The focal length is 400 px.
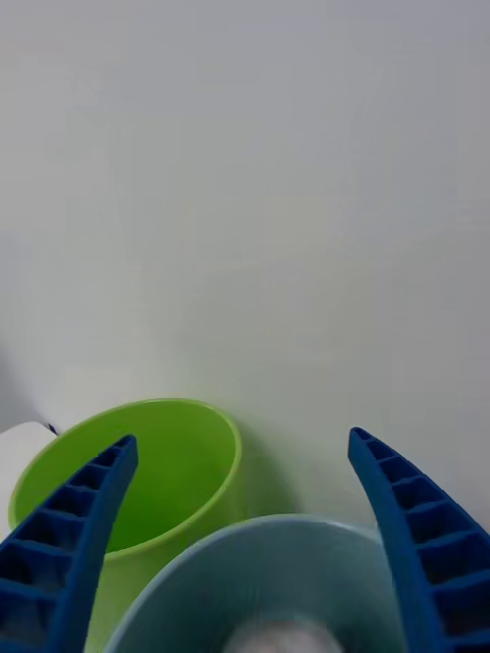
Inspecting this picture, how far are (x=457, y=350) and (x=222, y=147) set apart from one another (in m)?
0.173

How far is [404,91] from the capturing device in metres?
0.168

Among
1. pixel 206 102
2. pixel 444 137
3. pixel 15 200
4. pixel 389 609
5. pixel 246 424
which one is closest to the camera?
pixel 444 137

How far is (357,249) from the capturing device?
0.209m

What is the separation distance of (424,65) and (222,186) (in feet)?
0.411

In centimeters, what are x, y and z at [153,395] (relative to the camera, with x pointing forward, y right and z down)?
(41.8, -9.1, 6.8)

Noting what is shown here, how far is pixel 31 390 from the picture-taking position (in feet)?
2.287

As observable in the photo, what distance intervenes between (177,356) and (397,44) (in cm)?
26.9

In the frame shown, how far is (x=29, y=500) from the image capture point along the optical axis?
282 millimetres

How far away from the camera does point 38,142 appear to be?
14.41 inches

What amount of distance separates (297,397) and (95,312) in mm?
250

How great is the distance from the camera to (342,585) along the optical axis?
22.3 cm

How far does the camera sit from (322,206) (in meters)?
0.212

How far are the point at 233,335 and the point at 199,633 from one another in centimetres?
18.4

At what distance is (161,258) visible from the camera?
0.317 meters

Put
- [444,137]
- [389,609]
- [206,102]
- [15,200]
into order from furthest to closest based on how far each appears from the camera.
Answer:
1. [15,200]
2. [206,102]
3. [389,609]
4. [444,137]

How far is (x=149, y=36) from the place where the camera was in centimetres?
24.1

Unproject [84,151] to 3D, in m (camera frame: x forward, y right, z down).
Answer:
(0.328, -0.129, -0.147)

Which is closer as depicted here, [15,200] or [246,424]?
[246,424]

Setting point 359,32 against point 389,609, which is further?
point 389,609

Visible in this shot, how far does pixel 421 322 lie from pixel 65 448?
291 mm

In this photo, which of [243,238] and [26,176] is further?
[26,176]

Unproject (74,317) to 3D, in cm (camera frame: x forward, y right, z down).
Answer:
(46.7, -19.4, -1.4)
